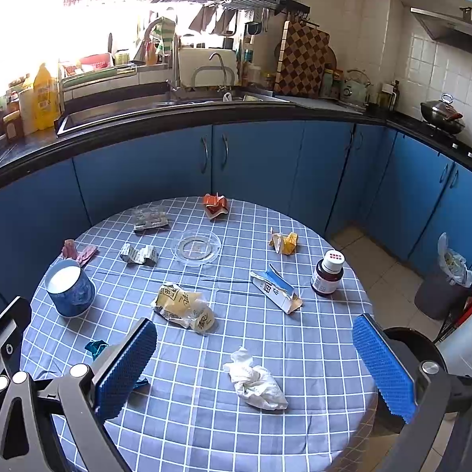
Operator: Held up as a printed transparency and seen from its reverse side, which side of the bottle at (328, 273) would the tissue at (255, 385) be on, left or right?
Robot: Right
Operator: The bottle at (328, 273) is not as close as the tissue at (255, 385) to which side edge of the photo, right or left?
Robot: Left
